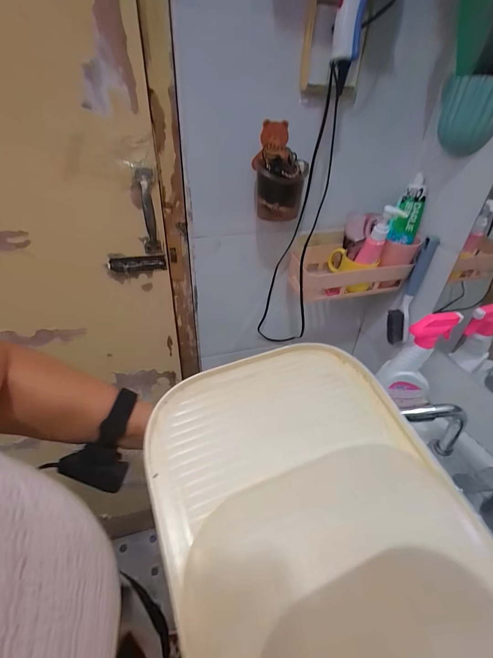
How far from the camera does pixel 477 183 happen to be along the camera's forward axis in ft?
1.562

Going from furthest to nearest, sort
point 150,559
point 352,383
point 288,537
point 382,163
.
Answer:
point 150,559, point 382,163, point 352,383, point 288,537

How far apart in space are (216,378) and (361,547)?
16.6 cm

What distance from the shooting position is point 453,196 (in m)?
0.513

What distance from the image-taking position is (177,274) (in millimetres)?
582

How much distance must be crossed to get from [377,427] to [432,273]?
0.432 m

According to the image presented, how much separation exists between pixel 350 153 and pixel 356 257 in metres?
0.196

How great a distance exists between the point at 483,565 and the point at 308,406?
5.94 inches

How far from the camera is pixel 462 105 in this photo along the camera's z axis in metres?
0.449

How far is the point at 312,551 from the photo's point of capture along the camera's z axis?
20.7 cm

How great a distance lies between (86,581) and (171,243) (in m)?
0.474

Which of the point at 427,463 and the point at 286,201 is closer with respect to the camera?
the point at 427,463

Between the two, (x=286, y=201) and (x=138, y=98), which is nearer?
(x=138, y=98)

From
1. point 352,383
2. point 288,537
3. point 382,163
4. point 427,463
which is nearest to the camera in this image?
point 288,537

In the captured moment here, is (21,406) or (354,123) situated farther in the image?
(354,123)

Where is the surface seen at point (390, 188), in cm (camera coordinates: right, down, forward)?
(30.7, -29.8, 64.8)

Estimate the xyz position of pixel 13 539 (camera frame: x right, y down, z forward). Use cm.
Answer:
(-11.8, 10.7, 15.4)

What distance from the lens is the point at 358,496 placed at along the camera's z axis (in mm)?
230

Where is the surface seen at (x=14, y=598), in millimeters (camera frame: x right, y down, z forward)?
(-106, 123, 139)

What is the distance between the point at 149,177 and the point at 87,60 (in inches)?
5.44

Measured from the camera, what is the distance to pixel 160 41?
33.4cm

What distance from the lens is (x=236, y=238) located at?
0.576 metres

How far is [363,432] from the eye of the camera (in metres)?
0.258
